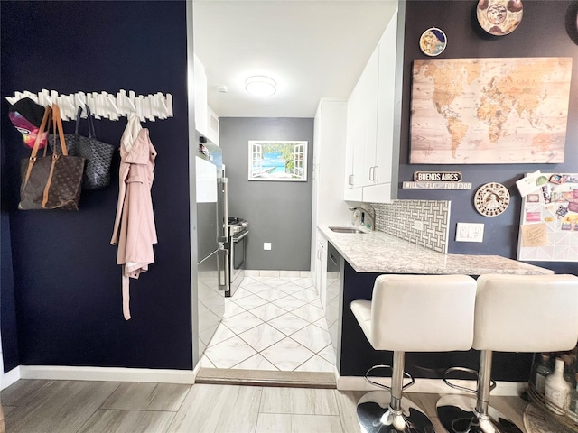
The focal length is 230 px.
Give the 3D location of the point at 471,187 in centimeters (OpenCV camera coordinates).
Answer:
(118, -19, 150)

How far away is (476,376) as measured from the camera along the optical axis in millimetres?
1590

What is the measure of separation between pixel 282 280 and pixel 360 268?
2.58 metres

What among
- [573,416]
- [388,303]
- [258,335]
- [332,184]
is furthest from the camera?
[332,184]

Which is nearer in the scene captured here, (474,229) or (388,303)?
(388,303)

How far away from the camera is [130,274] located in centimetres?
142

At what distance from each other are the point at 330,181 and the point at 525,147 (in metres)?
1.94

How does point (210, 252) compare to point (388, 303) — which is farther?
point (210, 252)

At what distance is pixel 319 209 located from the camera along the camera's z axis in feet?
10.5

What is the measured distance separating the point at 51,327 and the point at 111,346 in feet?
1.41

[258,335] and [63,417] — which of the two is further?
[258,335]

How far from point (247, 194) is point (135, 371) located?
2674 millimetres

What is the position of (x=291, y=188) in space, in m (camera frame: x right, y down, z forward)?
(0.04, -0.46, 3.83)

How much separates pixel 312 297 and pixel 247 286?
1.00m

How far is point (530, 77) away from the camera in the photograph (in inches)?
54.8

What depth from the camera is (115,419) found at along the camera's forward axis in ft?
4.47

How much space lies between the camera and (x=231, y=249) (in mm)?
2971

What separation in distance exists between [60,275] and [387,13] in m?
2.93

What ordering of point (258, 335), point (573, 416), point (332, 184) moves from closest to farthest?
point (573, 416) → point (258, 335) → point (332, 184)

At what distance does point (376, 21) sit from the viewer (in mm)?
1704

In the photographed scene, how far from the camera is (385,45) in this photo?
1718mm

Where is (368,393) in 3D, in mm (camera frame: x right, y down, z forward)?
(529, 1187, 1546)

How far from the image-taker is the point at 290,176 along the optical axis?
3.80 m
